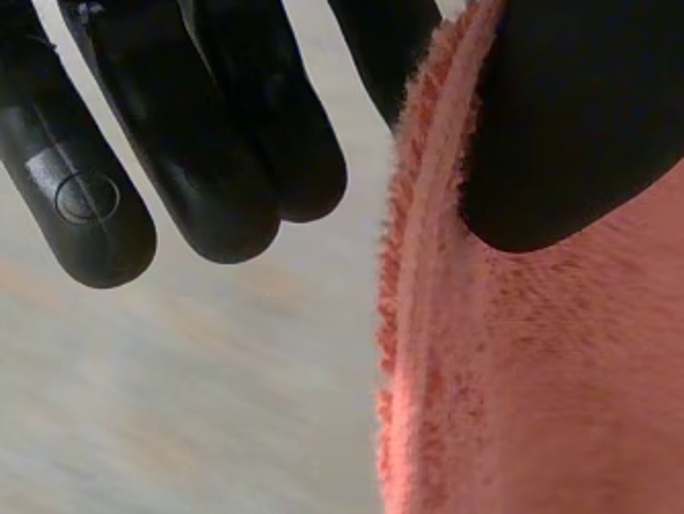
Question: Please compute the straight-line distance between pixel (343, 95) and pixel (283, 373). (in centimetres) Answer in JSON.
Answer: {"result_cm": 20.9}

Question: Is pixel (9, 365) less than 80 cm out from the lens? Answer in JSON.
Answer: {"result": true}

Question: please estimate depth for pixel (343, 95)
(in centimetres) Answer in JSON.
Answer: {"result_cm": 59.7}

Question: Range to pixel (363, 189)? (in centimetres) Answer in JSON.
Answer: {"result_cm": 58.9}

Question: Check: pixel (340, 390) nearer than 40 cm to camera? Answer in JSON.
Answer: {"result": false}

